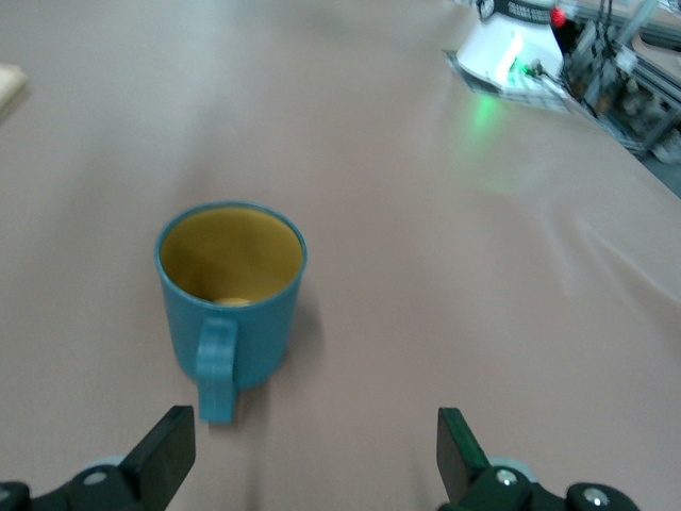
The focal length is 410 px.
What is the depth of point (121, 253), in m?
0.327
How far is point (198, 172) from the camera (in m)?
0.423
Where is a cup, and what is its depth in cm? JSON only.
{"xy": [229, 293], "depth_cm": 29.8}
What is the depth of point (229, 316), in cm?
20.6
